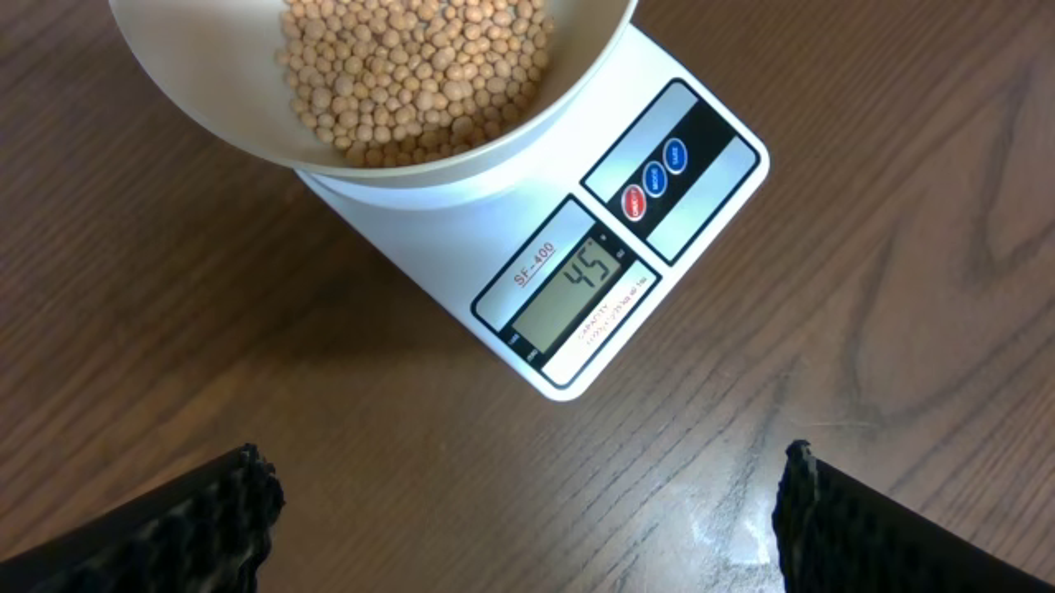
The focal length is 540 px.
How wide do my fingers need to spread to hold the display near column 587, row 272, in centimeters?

2 cm

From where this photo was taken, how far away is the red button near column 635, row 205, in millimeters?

242 mm

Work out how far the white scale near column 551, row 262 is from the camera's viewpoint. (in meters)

0.24 m

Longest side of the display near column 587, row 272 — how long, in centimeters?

5 cm

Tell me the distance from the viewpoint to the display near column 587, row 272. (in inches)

9 in

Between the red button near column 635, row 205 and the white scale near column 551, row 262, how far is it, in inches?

2 in

